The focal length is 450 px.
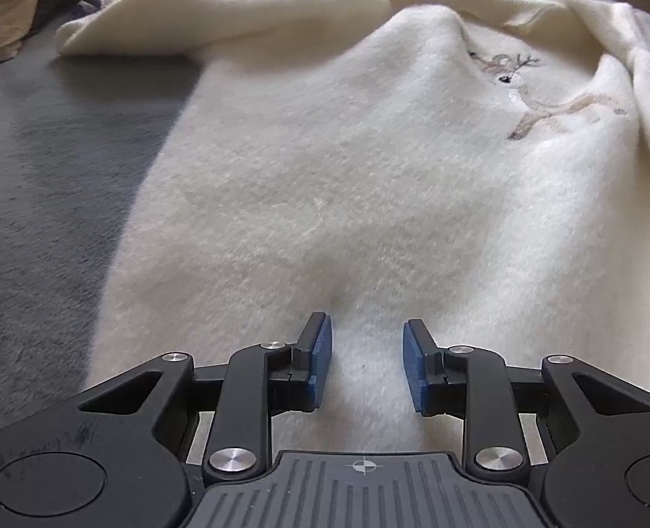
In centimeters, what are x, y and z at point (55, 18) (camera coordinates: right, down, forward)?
(-31.3, -26.4, 38.7)

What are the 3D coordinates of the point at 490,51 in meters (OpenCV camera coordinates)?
(0.144, -0.186, 0.347)

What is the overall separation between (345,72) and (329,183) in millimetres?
111

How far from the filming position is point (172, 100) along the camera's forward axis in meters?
0.268

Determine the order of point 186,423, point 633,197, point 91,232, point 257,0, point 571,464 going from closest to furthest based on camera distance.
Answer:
point 571,464 < point 186,423 < point 91,232 < point 633,197 < point 257,0

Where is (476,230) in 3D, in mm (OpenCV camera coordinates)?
(72, -15, 206)

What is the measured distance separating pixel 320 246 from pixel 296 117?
0.098 m

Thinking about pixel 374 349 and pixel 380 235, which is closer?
pixel 374 349

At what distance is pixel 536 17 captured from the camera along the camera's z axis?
1.216 ft

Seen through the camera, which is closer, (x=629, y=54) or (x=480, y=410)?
(x=480, y=410)

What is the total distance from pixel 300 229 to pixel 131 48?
0.740ft

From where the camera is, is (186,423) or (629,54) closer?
(186,423)

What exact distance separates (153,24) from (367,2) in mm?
175

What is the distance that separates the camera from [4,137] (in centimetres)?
23.9

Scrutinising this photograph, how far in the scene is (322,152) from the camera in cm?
23.3

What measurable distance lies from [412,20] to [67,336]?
1.090ft

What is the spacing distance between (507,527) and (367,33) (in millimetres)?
350

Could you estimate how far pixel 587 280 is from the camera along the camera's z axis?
180 mm

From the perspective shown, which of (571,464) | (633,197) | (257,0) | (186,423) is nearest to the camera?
(571,464)

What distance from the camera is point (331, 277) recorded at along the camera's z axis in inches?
7.24

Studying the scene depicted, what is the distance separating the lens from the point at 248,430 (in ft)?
0.242

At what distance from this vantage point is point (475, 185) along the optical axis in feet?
0.736

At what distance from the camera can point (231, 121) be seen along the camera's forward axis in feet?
0.801
